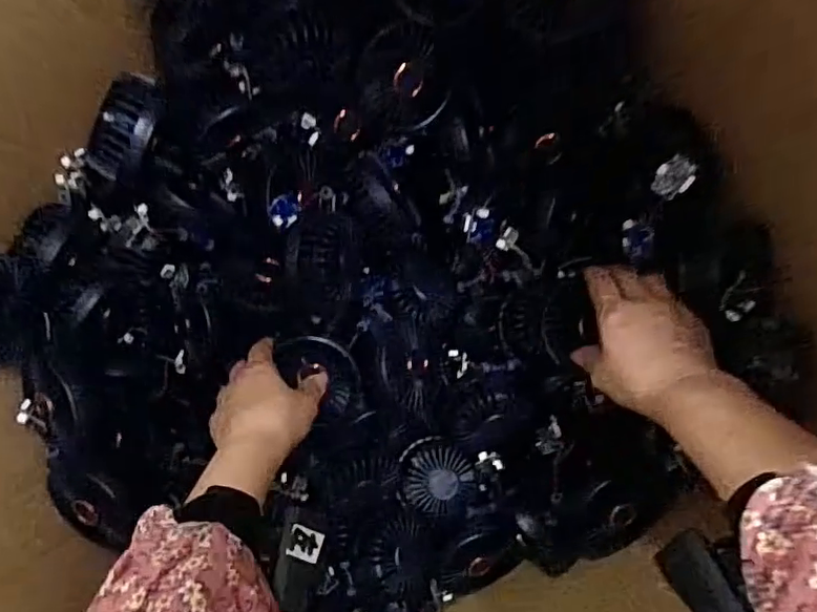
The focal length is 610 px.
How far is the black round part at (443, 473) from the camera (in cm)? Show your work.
Endpoints: (438, 438), (438, 518)
Physical size ≈ 7.6 cm
Apparent size = 518 − 438 = 80 px
Depth = focal length × physical size / apparent size = 610 × 7.6 / 80 = 58.0 cm
